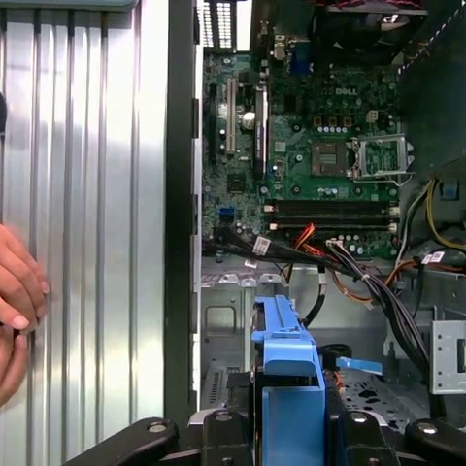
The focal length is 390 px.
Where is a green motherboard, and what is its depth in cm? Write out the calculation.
Position in the image: (322, 112)
Edge pixels: (296, 235), (304, 70)
Size in pixels = sqrt((304 - 296)**2 + (235 - 70)**2) = 165 px
Real size ~ 19.9 cm
Depth = focal length * real size / size in pixels = 390 * 19.9 / 165 = 47.0 cm
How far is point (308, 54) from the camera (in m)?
0.43
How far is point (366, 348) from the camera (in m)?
0.48
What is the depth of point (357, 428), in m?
0.10
